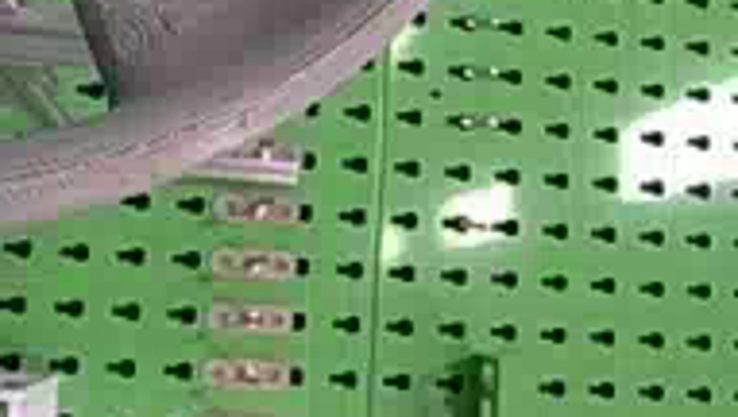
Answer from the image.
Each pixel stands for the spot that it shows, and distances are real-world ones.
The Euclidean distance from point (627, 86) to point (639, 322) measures 23.4 centimeters.
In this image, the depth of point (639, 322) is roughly 82.2 centimeters.
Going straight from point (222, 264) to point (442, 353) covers 22.0 centimeters.
